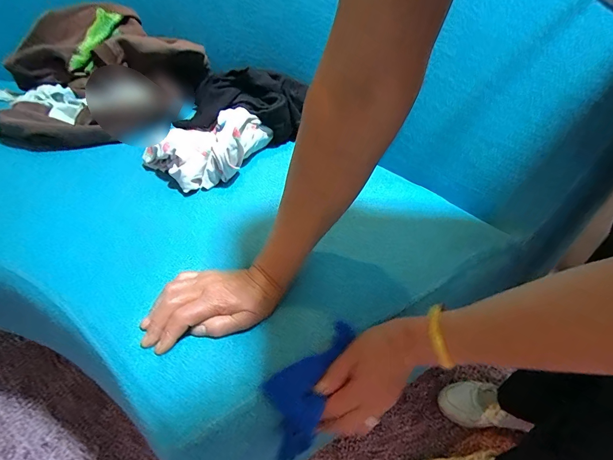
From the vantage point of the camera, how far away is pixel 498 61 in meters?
0.496

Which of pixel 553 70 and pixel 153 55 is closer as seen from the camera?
pixel 553 70

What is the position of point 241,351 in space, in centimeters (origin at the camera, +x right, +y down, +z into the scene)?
(-6.8, 12.7, 34.2)

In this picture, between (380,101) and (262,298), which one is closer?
(380,101)

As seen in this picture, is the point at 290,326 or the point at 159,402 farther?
the point at 290,326

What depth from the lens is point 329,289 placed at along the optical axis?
1.386 ft

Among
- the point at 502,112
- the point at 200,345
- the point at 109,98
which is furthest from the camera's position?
the point at 109,98

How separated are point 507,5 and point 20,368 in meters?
1.046

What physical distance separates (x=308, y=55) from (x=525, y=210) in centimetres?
46.6

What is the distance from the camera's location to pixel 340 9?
0.966 feet

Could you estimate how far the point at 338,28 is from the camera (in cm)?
29.7

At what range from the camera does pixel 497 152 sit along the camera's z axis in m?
0.529

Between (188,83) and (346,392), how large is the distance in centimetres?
64.5

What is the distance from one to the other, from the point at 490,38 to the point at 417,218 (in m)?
0.260

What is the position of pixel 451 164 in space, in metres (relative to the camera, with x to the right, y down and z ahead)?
(0.241, -0.107, 0.585)

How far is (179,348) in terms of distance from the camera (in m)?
0.337

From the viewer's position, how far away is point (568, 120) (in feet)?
1.517

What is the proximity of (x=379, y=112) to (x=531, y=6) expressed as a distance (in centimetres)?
31.9

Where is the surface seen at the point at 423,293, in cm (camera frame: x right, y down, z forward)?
(15.1, 8.4, 43.7)

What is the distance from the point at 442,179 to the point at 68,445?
0.824 meters

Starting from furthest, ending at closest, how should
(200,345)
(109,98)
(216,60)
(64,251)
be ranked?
1. (216,60)
2. (109,98)
3. (64,251)
4. (200,345)

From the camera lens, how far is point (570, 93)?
45.5cm

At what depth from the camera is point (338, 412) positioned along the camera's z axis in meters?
0.335
